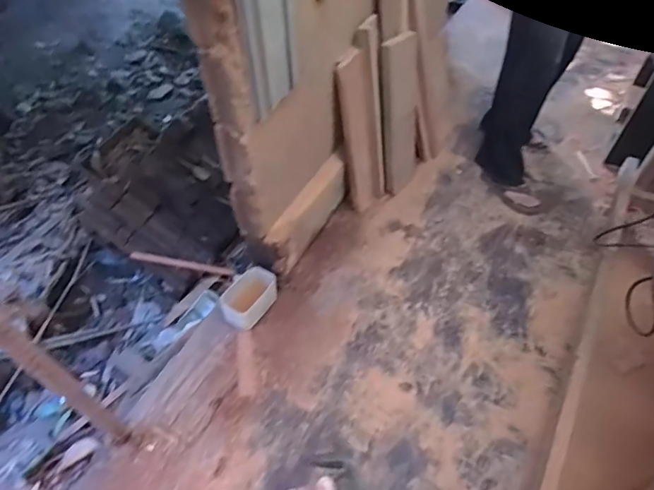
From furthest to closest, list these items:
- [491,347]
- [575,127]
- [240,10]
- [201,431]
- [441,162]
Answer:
[575,127]
[441,162]
[491,347]
[201,431]
[240,10]

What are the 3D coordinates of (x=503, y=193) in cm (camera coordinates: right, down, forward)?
(70.3, -20.6, 187.9)

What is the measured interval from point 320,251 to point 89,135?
1585 mm

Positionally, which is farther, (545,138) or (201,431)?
(545,138)

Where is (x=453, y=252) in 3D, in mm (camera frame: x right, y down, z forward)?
(465, 27, 1736)

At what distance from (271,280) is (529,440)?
2.919 ft

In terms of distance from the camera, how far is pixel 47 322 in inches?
70.30

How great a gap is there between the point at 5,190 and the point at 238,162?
57.45 inches

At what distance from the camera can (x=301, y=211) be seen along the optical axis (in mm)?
1600

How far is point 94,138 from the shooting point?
248.1 centimetres

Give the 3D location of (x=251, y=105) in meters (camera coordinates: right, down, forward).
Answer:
(-0.178, -0.327, 1.110)

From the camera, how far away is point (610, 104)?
231.3cm

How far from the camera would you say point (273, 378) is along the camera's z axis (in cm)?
141.9

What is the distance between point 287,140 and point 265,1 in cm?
42.8

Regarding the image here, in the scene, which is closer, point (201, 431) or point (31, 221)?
point (201, 431)

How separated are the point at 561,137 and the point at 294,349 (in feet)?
5.054

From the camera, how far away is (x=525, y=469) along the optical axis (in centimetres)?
128.1

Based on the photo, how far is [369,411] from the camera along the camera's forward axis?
1.381 m

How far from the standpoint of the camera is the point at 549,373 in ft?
4.654

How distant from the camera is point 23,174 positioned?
2.318 meters

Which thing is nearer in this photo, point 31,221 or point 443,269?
point 443,269

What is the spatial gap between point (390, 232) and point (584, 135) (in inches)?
43.70

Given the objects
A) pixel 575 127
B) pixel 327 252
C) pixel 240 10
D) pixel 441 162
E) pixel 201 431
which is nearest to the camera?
pixel 240 10
